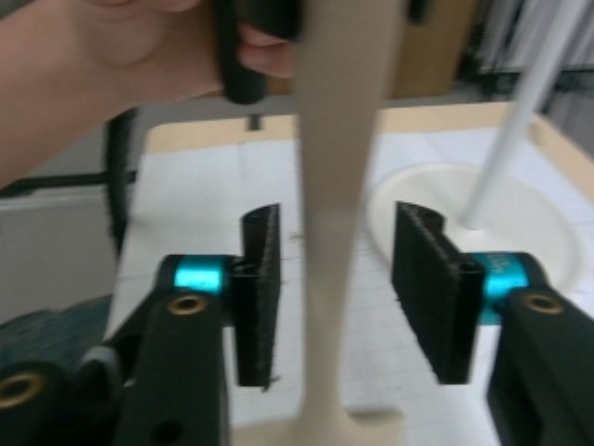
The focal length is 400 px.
Estimate the camera's range to the surface at [518, 415]. (in centimeters) No need to be exact. Digits only.
7
How far away from the viewer does the surface at [123, 52] sit? (in centimeters) No need to be exact. Digits only.
19
What's the distance to the surface at [28, 147] from the camera position? (in centimeters) No need to be exact. Digits only.
23
So which is further, the surface at [477, 23] or the surface at [186, 300]?
surface at [477, 23]
Let me check the distance from the surface at [123, 52] to the surface at [60, 203]. (in centimeters) No need to be exact. Digits only.
138
Which one is deeper in the image, the surface at [60, 203] or the surface at [578, 51]?
surface at [578, 51]
